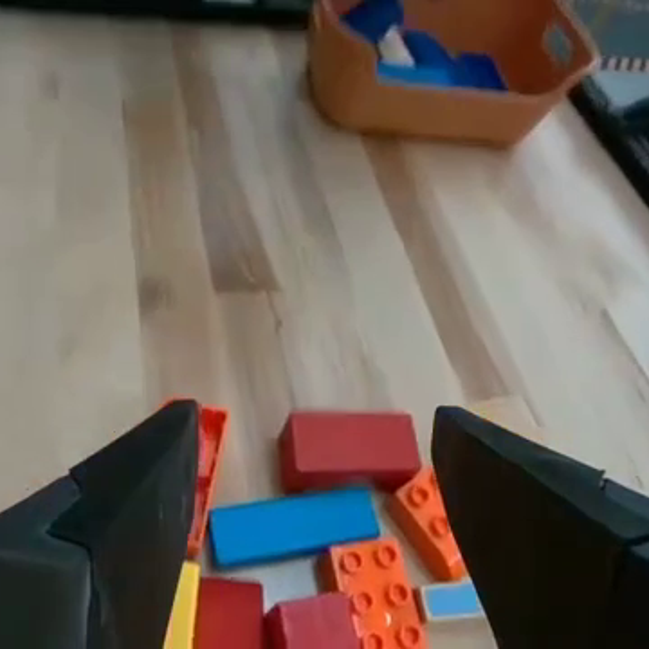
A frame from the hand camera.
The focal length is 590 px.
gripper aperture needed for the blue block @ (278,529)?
2.4 cm
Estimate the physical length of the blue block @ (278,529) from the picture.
Roughly 7.5 cm.
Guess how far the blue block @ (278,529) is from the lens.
It's 25.7 cm away.
